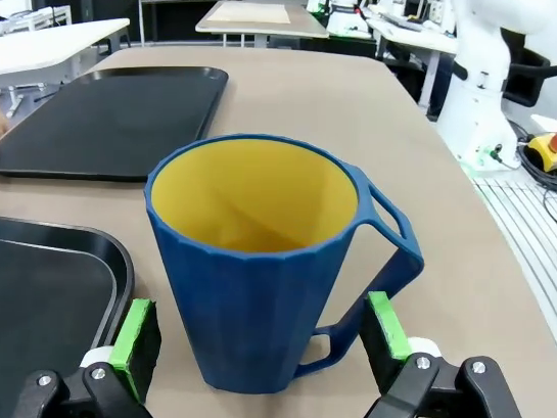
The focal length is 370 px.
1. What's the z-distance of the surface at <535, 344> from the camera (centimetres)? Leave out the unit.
20.9
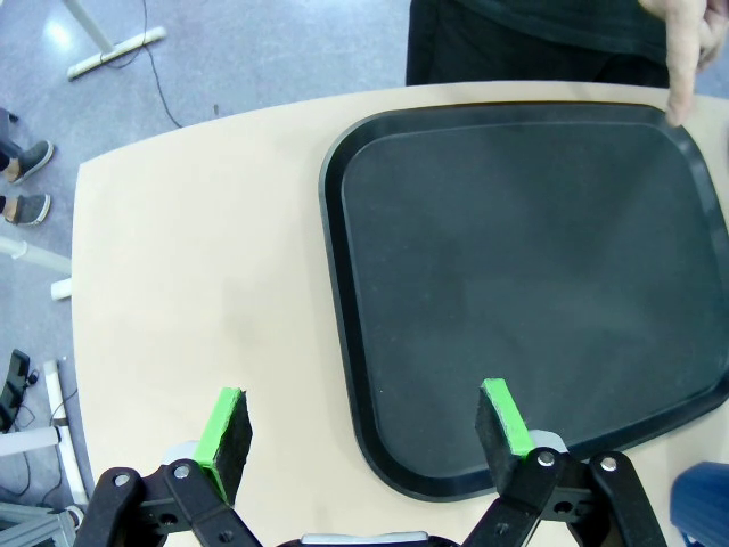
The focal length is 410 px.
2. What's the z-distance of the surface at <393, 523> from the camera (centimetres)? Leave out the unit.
24.3
